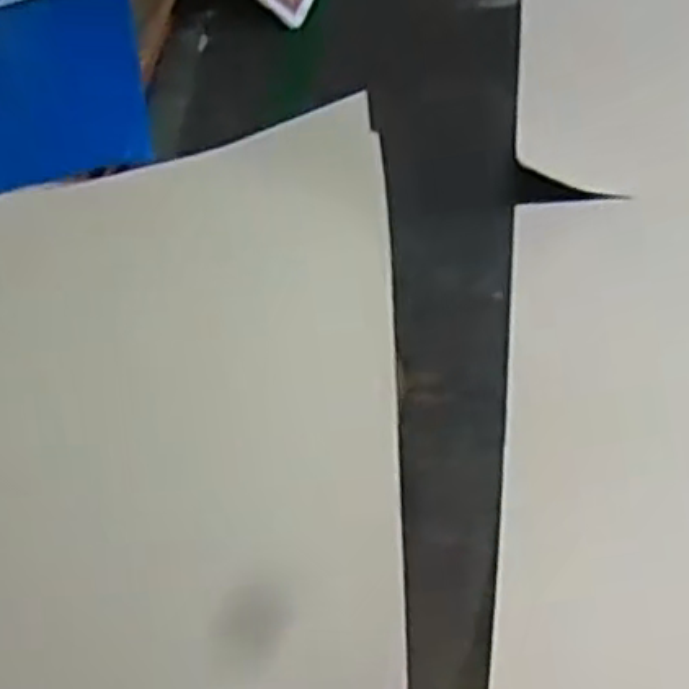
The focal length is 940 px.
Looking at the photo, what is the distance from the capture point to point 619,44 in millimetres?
954

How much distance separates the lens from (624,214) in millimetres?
796

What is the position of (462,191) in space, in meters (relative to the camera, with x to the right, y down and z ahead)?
(0.104, -0.128, 0.832)

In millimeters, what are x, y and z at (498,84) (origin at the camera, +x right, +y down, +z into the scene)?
(147, -239, 916)

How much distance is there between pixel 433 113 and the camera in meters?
0.93

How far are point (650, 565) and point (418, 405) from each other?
0.25m

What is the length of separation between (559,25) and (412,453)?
0.53 meters

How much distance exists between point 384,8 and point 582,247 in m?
0.40

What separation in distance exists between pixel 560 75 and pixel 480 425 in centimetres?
42.0

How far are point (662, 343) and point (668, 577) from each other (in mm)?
196

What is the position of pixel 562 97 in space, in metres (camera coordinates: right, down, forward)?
(0.204, -0.225, 0.903)

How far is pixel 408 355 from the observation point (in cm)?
71.8

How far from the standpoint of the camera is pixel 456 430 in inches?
26.02

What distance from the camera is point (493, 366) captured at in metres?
0.69

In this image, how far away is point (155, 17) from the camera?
0.96 meters

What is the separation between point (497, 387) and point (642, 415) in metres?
0.18

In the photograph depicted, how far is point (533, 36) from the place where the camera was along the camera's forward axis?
0.96 meters

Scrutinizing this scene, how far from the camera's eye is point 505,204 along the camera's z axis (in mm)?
797
